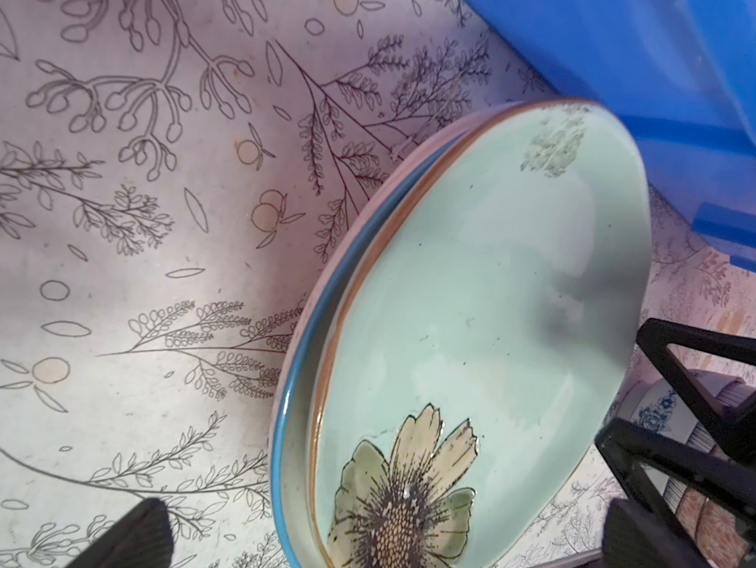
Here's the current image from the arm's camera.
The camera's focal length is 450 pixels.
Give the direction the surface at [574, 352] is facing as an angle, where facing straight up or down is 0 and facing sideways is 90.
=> 11°
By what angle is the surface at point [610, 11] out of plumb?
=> 5°
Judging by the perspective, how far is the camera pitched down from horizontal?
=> 50°
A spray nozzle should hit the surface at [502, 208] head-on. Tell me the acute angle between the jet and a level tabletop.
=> 79°
